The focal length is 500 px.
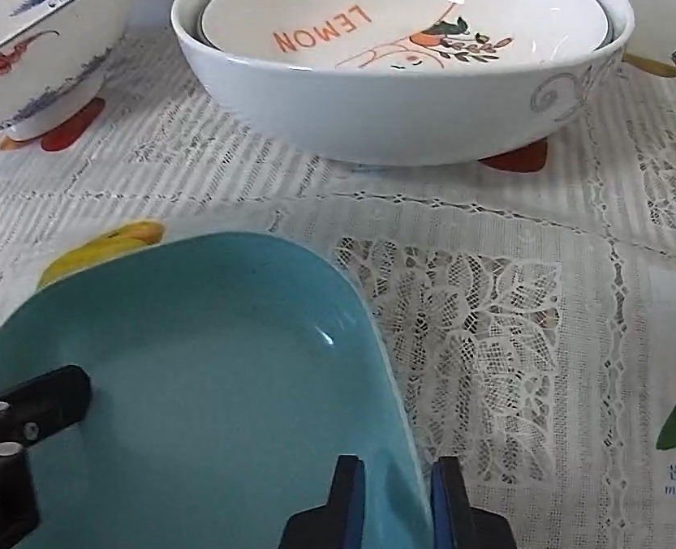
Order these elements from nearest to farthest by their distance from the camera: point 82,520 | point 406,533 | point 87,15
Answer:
point 406,533 → point 82,520 → point 87,15

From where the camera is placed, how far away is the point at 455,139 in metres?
0.162

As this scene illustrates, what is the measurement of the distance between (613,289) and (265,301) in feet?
0.396

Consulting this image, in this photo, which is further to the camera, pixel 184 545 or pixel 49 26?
pixel 49 26

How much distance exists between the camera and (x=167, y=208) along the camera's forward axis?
20.7 centimetres

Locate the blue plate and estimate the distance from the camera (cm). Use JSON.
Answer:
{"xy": [193, 394], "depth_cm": 14.3}

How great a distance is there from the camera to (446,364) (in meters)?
0.153

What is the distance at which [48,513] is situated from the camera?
131mm

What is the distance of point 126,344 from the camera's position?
153 mm

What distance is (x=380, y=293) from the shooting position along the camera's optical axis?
16.9 cm

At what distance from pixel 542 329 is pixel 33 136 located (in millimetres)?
302

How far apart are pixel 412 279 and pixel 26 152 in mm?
248

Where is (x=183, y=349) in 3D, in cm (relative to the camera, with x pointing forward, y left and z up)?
(15.0, 4.9, -2.2)

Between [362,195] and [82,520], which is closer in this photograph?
[82,520]

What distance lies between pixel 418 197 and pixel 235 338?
0.295ft

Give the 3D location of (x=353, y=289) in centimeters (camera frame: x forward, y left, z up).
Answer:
(13.4, -0.4, -0.4)

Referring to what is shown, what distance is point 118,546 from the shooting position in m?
0.124

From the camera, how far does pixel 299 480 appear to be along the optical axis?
0.128 metres
